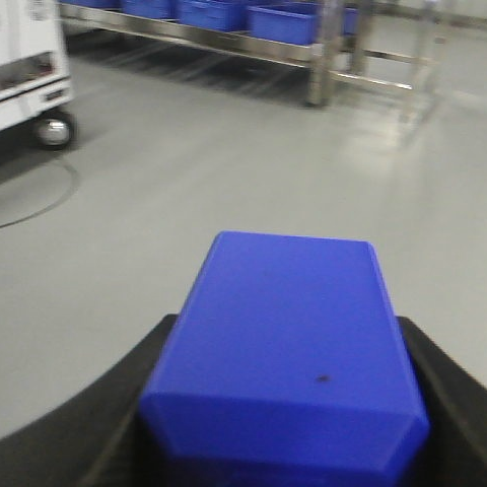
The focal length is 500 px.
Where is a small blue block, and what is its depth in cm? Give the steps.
Position in the image: (281, 386)
Endpoints: (159, 359), (409, 359)
Apparent size = 409 − 159 = 250 px
Physical size ≈ 4.5 cm
Distance from the camera = focal length × physical size / apparent size = 500 × 4.5 / 250 = 9.0 cm
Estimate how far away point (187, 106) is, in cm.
289.2
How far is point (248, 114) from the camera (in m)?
2.828
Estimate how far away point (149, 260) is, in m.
1.712
